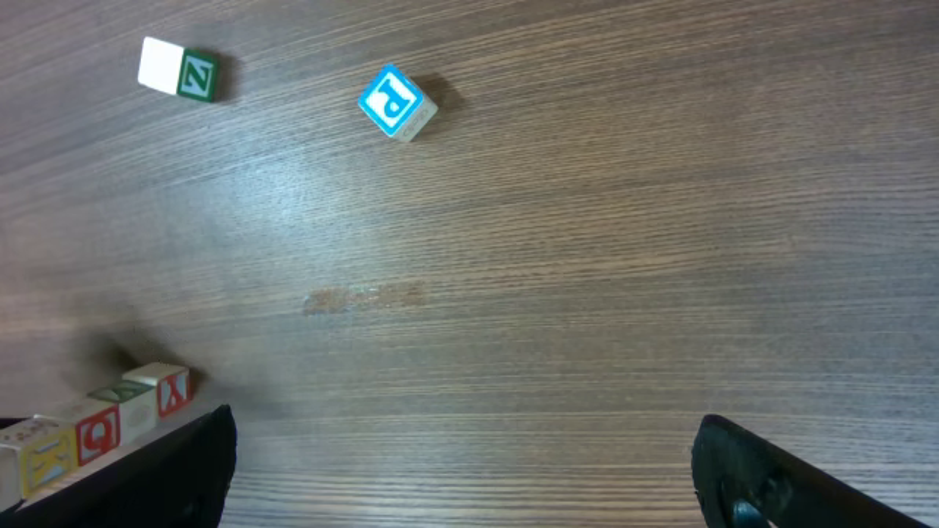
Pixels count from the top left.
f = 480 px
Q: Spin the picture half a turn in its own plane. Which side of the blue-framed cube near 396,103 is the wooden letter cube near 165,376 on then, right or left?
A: right
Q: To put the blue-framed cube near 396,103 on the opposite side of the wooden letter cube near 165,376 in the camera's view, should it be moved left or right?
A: left
